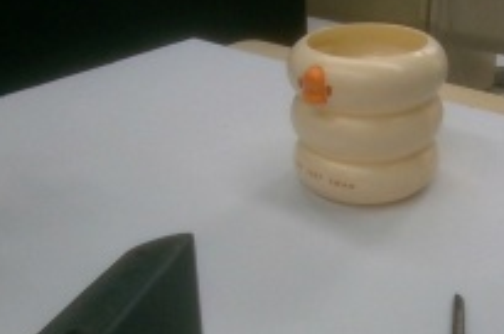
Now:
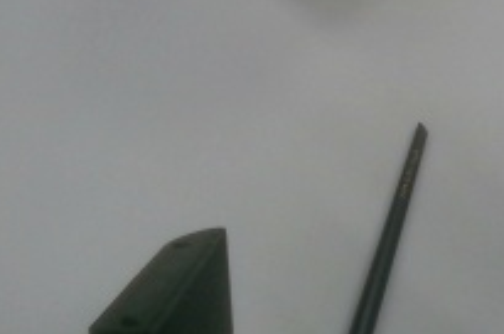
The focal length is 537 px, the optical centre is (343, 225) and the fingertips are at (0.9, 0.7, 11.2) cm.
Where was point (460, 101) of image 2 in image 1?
[483, 276]
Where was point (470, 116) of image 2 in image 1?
[494, 284]
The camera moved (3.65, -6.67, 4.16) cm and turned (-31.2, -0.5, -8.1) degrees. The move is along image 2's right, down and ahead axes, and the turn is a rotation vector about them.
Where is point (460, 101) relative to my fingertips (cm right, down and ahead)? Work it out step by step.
In image 1: (483, 276)
Lens distortion: small
Without the rotation = (483, 276) rotated by (31.2, 0.5, 8.1) degrees = (515, -10)
Disparity in y = -10 - 101 = -111 px
Pixels from centre = -10 - 225 = -235 px
Depth = (focal length * move down - pixels from centre * move ahead) / disparity = (537 * (-6.67) - (-235) * 4.16) / (-111) = (-3581.79 - (-977.6)) / (-111) = -2604.19 / (-111) = 23.5 cm
Right of the camera = (x - centre x) * depth / focal length = (460 - 343) * 23.5 / 537 = 5.1 cm
Down from the camera = (y - centre y) * depth / focal length = (101 - 225) * 23.5 / 537 = -5.4 cm
From the fingertips = (right, down, depth) - fingertips = (5.1, -5.4, 23.5) - (0.9, 0.7, 11.2) = (4.2, -6.1, 12.3) cm
Between the fingers? no
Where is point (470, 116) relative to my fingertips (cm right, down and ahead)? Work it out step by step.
In image 1: (494, 284)
Lens distortion: small
Without the rotation = (494, 284) rotated by (31.2, 0.5, 8.1) degrees = (524, 1)
Disparity in y = 1 - 116 = -115 px
Pixels from centre = 1 - 225 = -224 px
Depth = (focal length * move down - pixels from centre * move ahead) / disparity = (537 * (-6.67) - (-224) * 4.16) / (-115) = (-3581.79 - (-931.84)) / (-115) = -2649.95 / (-115) = 23.0 cm
Right of the camera = (x - centre x) * depth / focal length = (470 - 343) * 23.0 / 537 = 5.4 cm
Down from the camera = (y - centre y) * depth / focal length = (116 - 225) * 23.0 / 537 = -4.7 cm
From the fingertips = (right, down, depth) - fingertips = (5.4, -4.7, 23.0) - (0.9, 0.7, 11.2) = (4.5, -5.4, 11.8) cm
Between the fingers? no
